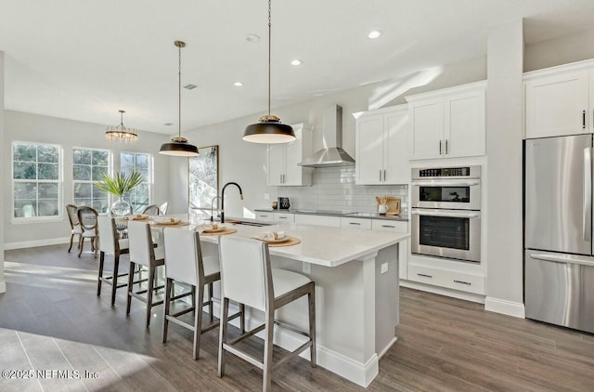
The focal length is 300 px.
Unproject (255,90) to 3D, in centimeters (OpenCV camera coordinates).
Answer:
(-67, -170, 482)

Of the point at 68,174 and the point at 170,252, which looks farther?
the point at 68,174

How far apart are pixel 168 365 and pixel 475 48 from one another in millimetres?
4327

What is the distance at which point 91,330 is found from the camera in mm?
2635

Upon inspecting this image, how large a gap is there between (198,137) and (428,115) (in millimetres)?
5733

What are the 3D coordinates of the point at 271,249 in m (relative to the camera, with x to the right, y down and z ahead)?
(-0.16, 0.34, 1.89)

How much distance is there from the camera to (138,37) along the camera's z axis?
123 inches

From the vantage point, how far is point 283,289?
192 cm

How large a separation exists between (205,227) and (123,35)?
86.8 inches

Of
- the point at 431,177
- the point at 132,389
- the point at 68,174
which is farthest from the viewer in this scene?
the point at 68,174

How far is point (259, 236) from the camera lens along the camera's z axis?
222 cm

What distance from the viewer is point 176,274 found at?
245 cm

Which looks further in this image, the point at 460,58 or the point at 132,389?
the point at 460,58

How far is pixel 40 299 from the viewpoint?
10.9ft

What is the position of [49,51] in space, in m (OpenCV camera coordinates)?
(-2.85, -1.66, 3.44)

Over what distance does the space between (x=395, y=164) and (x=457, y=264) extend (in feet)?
4.66

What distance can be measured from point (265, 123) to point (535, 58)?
10.5 ft

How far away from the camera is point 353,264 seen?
193cm

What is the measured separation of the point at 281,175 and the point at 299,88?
149cm

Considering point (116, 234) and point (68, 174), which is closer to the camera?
point (116, 234)

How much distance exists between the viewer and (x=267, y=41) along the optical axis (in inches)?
128

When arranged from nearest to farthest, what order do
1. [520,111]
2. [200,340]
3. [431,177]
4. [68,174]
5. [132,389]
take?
[132,389]
[200,340]
[520,111]
[431,177]
[68,174]

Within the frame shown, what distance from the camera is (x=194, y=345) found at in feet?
7.20
